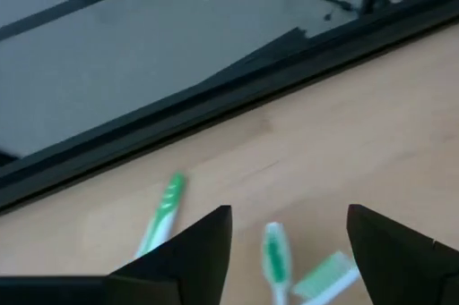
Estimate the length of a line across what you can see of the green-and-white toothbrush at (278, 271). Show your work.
Real span ≈ 1.5 cm
Endpoints: (264, 271), (290, 271)
Span in pixels = 290 - 264 = 26 px
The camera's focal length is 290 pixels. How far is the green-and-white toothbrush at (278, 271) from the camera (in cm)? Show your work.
Distance = focal length · real span / span in pixels = 290 · 1.5 / 26 = 16.7 cm
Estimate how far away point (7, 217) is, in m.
0.182
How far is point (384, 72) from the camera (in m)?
0.187
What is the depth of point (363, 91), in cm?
18.5
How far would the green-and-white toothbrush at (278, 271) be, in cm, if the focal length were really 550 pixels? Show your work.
Distance = focal length · real span / span in pixels = 550 · 1.5 / 26 = 31.7 cm
